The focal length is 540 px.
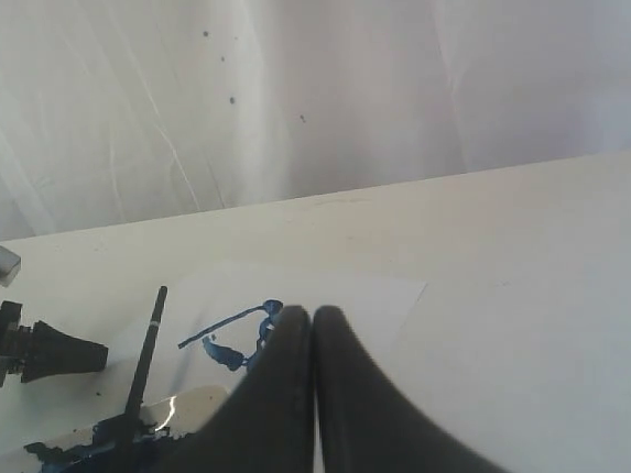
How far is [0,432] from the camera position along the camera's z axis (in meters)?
0.50

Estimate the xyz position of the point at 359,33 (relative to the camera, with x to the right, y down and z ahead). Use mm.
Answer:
(60, -278, 732)

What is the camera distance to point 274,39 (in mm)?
764

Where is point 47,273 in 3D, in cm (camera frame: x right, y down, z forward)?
(-38.8, 5.3, 78.6)

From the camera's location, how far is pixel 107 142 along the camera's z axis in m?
0.94

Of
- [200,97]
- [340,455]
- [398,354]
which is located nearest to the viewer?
[340,455]

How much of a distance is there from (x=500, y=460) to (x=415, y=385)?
8.4 cm

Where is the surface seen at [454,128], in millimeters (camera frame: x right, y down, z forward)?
(198, -155, 775)

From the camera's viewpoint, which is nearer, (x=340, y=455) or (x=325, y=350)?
(x=340, y=455)

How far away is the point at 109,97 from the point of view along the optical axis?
888 millimetres

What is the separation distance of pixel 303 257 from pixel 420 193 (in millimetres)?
183

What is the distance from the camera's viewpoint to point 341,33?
2.416 feet

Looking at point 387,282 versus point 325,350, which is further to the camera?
point 387,282

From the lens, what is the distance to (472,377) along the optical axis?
41.9 cm

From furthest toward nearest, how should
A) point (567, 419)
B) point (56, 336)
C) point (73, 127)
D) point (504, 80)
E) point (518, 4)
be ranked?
point (73, 127), point (504, 80), point (518, 4), point (56, 336), point (567, 419)

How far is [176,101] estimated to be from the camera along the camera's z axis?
85.9cm

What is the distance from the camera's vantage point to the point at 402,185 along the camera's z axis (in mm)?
736

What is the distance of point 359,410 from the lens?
0.08 metres

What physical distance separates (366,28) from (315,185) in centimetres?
25.9

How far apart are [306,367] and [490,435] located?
1.055 feet

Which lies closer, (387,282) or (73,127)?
(387,282)

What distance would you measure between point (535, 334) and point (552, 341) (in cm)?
1.3

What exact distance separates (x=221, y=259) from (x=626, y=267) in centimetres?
43.7
